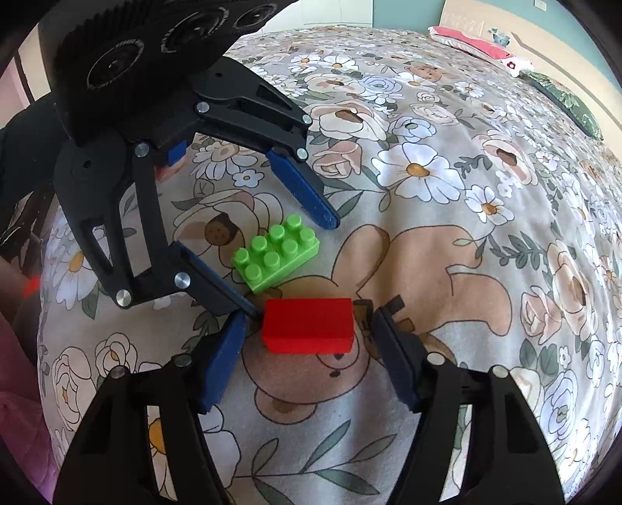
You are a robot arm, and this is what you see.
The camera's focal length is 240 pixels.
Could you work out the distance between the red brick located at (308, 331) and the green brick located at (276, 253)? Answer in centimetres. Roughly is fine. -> 4 centimetres
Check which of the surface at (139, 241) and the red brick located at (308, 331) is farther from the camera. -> The surface at (139, 241)
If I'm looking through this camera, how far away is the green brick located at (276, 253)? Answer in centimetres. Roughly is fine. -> 11 centimetres
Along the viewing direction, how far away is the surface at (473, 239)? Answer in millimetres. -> 132 millimetres
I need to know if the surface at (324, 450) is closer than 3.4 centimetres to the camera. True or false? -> False
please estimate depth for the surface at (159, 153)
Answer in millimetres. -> 81 millimetres
